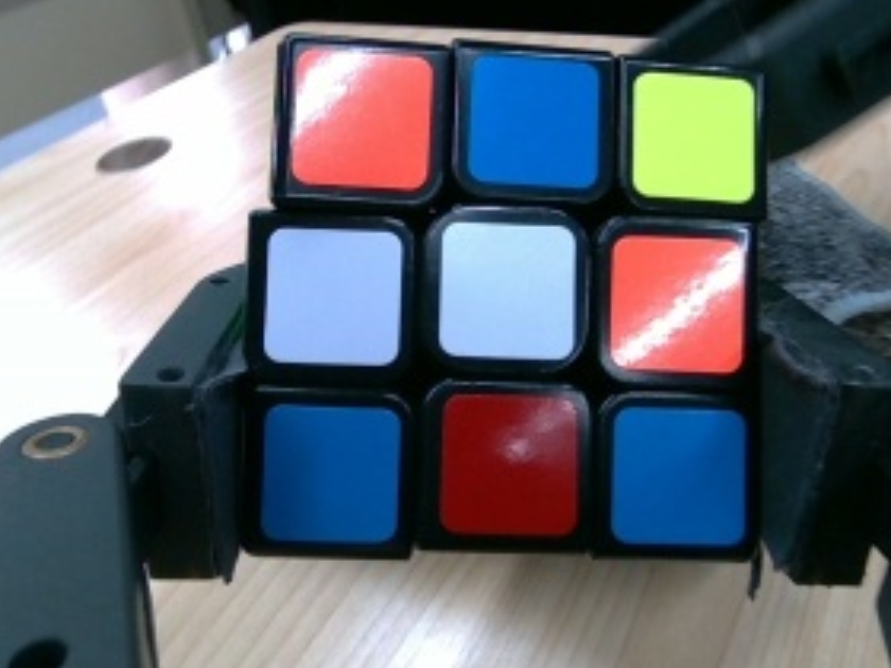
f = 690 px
grip width for the glossy plastic colour-tiled puzzle cube - 6 centimetres
the glossy plastic colour-tiled puzzle cube depth from viewpoint - 8 centimetres
